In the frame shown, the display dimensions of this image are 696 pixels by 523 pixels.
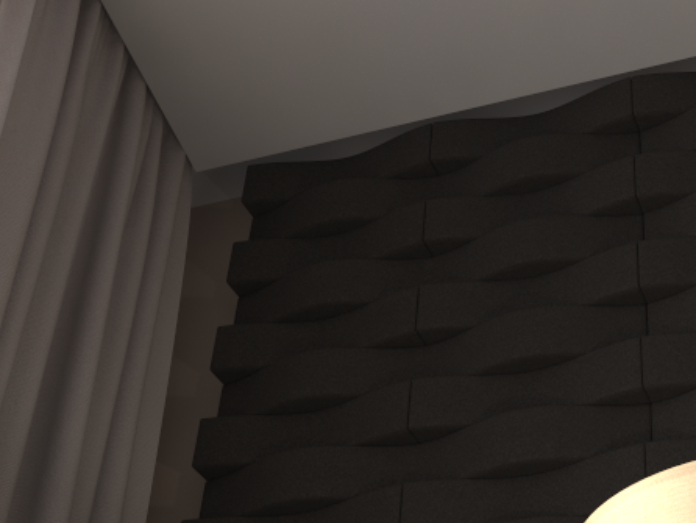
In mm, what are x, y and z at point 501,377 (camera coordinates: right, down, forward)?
(253, 192, 2277)

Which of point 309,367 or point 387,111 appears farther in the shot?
point 387,111

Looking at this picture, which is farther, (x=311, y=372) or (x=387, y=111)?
(x=387, y=111)

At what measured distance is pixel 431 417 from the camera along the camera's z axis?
2.25 meters

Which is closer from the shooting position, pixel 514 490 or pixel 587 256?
pixel 514 490

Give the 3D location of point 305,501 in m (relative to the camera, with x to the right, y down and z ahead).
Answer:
(-0.07, 0.39, 2.27)

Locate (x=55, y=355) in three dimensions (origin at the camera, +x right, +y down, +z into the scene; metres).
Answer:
(-0.46, 0.15, 2.33)

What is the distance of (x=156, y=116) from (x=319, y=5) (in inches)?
17.8

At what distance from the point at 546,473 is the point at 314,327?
594 mm

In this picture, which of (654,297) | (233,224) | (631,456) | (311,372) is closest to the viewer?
(631,456)

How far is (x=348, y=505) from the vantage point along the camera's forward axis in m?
2.24

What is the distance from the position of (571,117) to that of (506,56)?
0.17 meters

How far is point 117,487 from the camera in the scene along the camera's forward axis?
2.33 m

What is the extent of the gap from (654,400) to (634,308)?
0.19m

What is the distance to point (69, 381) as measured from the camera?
7.38 feet

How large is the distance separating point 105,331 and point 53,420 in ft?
0.90

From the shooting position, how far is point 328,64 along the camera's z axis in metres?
2.62

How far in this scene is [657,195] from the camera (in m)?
2.34

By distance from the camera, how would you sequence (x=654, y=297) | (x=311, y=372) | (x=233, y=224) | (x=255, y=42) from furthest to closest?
(x=233, y=224) → (x=255, y=42) → (x=311, y=372) → (x=654, y=297)

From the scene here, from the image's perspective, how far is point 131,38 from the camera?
2.62 meters

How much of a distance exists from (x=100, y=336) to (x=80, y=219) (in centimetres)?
20

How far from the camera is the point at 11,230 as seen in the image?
2.12 metres

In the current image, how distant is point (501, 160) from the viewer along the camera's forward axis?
8.36 ft
